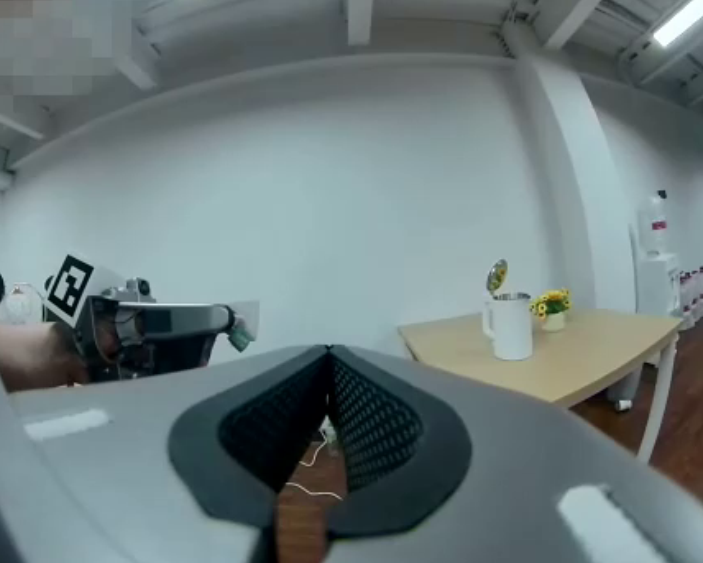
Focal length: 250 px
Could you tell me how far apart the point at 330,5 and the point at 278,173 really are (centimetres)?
About 123.6 centimetres.
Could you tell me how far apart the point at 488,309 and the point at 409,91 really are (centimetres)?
About 140.2 centimetres.
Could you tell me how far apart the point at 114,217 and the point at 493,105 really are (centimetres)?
About 291.0 centimetres.
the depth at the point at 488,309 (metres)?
Estimated at 0.908 metres.
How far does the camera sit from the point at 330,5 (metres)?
That's 1.000 metres.
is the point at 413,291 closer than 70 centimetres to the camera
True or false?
false
